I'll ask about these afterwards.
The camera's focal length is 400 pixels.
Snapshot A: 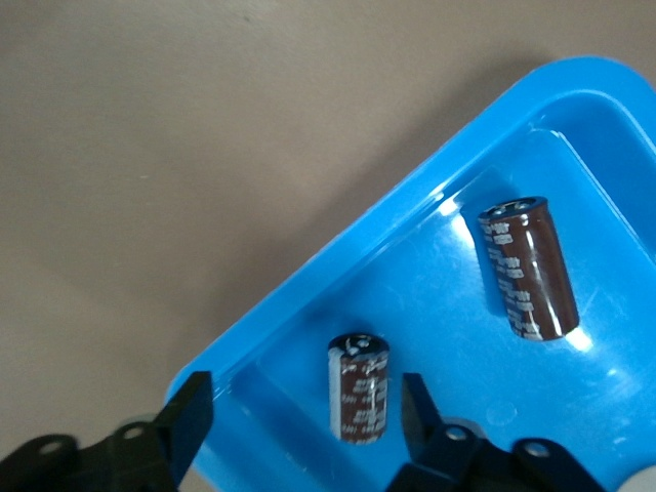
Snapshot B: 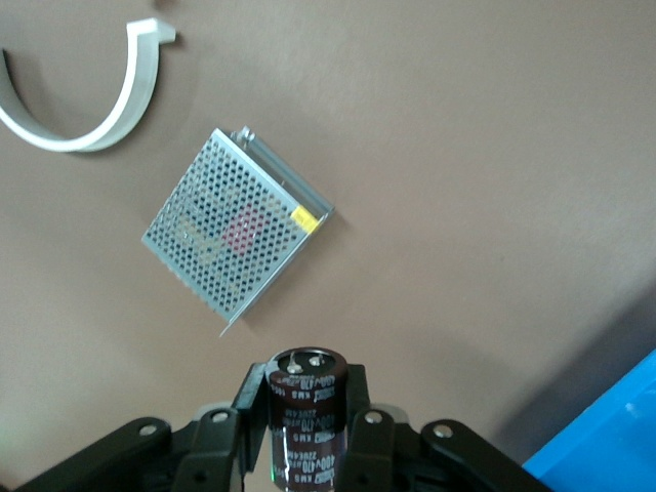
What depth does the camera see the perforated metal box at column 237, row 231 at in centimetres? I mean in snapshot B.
29.0
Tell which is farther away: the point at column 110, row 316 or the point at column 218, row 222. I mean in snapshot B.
point at column 110, row 316
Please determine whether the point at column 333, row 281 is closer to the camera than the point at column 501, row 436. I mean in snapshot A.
Yes.
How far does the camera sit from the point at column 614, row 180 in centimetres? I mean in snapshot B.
26.1
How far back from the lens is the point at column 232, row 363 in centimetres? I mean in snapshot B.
36.1
